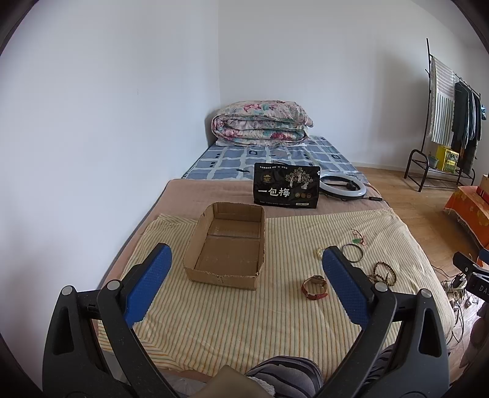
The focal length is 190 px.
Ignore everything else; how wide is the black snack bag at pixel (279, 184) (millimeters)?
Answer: Approximately 150 mm.
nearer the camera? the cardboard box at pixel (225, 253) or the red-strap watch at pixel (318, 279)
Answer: The red-strap watch.
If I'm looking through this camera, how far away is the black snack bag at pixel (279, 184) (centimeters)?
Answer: Approximately 65.1 cm.
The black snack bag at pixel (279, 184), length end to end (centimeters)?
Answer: Approximately 23.2 cm.
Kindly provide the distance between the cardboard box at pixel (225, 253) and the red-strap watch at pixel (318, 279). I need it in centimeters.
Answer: Approximately 24.6 cm.
